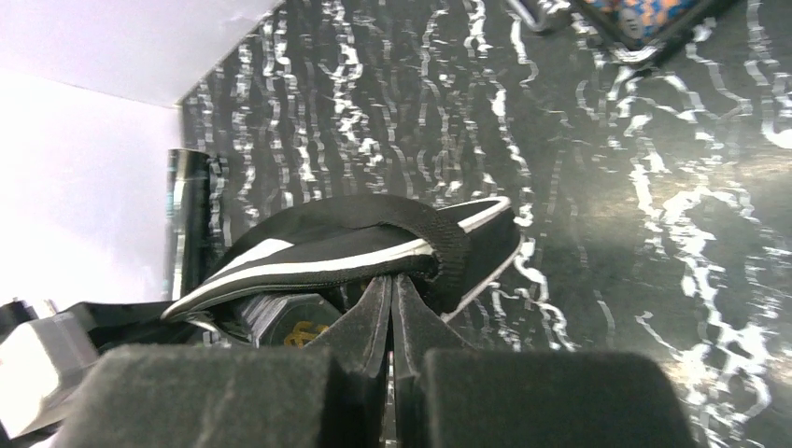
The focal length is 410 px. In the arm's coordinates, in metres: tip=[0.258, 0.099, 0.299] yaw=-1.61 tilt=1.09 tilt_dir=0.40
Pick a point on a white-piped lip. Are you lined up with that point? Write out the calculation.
White-piped lip: pixel (417, 247)
Where the gripper would land if lowered vertically: (593, 267)
Error right in the image ≈ 0.011 m, after correcting for the viewing angle (in raw pixels, the point is left of the landing spot)
Error up in the image ≈ 0.012 m
Image right, in the arm's axes = (cos(yaw), sin(yaw)) = (cos(-1.61), sin(-1.61)) = (-0.039, -0.999)
Image up, in the arm's axes = (-sin(yaw), cos(yaw)) = (0.999, -0.039)
Move = error right × image right + error up × image up = 0.011 × (-0.039, -0.999) + 0.012 × (0.999, -0.039) = (0.012, -0.011) m
New position = tip + move = (0.258, 0.099) + (0.012, -0.011) = (0.270, 0.088) m
Length of the move = √(0.012² + (-0.011)²) = 0.016 m
Lined up (within 0.02 m)? 0.016 < 0.02, so yes
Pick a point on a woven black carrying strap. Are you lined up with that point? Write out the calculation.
Woven black carrying strap: pixel (446, 237)
Where the gripper would land if lowered vertically: (593, 267)
Error right in the image ≈ 0.019 m, after correcting for the viewing angle (in raw pixels, the point is left of the landing spot)
Error up in the image ≈ 0.016 m
Image right, in the arm's axes = (cos(yaw), sin(yaw)) = (cos(-1.61), sin(-1.61)) = (-0.039, -0.999)
Image up, in the arm's axes = (-sin(yaw), cos(yaw)) = (0.999, -0.039)
Move = error right × image right + error up × image up = 0.019 × (-0.039, -0.999) + 0.016 × (0.999, -0.039) = (0.015, -0.020) m
New position = tip + move = (0.258, 0.099) + (0.015, -0.020) = (0.273, 0.079) m
Length of the move = √(0.015² + (-0.020)²) = 0.025 m
Lined up (within 0.02 m)? 0.025 ≥ 0.02, so no
